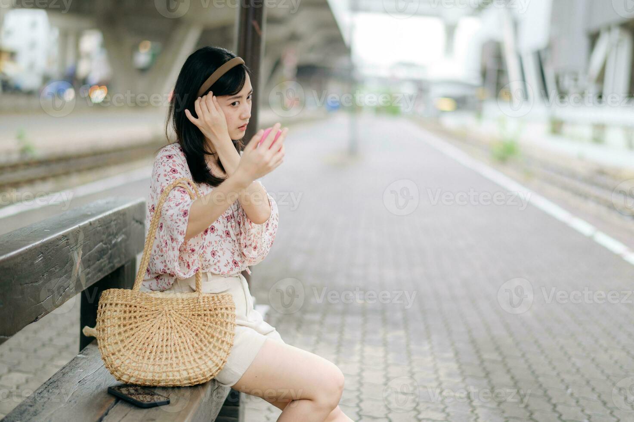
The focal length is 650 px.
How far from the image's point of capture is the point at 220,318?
225 cm

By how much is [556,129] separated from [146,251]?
2700 cm

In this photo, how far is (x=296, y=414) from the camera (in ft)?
7.63

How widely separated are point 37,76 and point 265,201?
146 ft

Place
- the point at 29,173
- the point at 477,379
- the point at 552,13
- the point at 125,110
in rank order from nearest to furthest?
the point at 477,379 → the point at 29,173 → the point at 125,110 → the point at 552,13

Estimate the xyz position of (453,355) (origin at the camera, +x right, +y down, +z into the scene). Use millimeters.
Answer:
(1011, 1073, 4836)

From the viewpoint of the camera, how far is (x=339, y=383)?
7.68 feet

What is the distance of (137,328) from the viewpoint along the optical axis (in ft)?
7.18

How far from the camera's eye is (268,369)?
232 centimetres

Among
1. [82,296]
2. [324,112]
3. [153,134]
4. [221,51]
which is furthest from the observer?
[324,112]

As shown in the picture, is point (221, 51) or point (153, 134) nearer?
point (221, 51)

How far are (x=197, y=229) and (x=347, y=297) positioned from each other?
4193 mm

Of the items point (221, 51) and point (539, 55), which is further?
point (539, 55)

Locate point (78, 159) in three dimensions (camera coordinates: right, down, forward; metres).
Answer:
(-5.53, -1.20, 15.13)

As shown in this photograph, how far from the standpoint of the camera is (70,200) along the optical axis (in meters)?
10.5

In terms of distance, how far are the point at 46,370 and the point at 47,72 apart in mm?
56705

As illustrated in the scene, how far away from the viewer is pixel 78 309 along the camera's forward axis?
5.60 m

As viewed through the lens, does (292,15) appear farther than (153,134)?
Yes

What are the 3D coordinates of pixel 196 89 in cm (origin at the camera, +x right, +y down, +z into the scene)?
(-45, -45, 243)

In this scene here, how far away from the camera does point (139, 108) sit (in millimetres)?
32875

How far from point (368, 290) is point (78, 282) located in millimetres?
4231

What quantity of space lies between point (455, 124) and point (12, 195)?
40005 mm

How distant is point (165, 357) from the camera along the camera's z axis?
221cm
